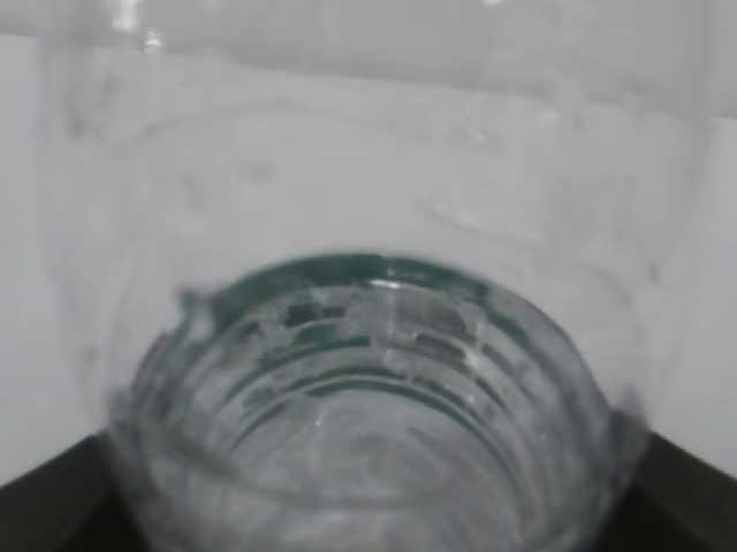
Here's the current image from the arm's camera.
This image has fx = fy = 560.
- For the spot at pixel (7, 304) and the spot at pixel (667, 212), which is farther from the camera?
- the spot at pixel (667, 212)
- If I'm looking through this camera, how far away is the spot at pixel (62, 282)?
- roughly 0.209 m
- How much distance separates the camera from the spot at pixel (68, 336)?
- roughly 0.189 m
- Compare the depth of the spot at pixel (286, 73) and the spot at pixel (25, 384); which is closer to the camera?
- the spot at pixel (25, 384)
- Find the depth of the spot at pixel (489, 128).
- roughly 0.319 m
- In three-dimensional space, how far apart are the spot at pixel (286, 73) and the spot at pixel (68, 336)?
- roughly 0.236 m
